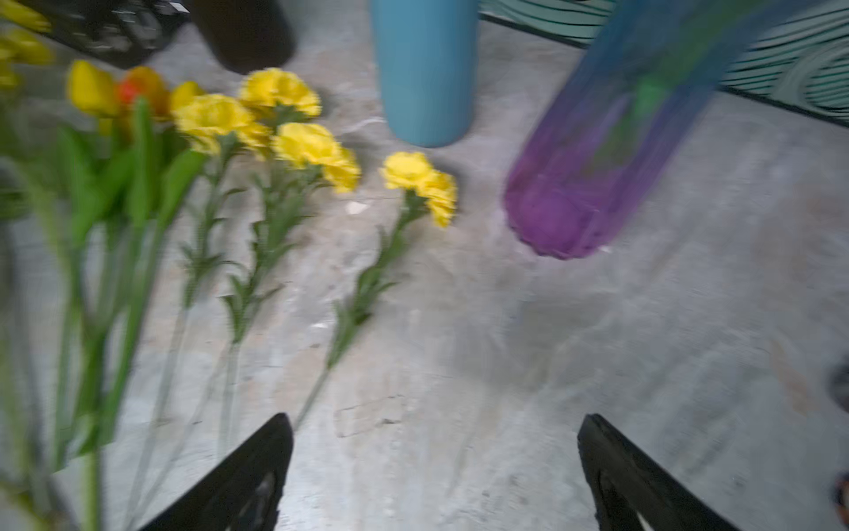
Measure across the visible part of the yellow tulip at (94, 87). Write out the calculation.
Physical size: about 4.0 cm
Edge pixels: (87, 113), (100, 70)
Apparent size = sqrt((100 - 87)^2 + (113 - 70)^2) = 45 px
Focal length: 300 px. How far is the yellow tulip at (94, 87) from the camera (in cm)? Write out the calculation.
Distance = focal length * physical size / apparent size = 300 * 4.0 / 45 = 26.7 cm
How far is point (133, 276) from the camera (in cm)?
27.8
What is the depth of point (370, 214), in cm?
30.8
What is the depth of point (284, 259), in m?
0.289
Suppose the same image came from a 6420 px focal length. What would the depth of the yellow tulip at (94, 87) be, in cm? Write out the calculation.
Distance = focal length * physical size / apparent size = 6420 * 4.0 / 45 = 570.7 cm
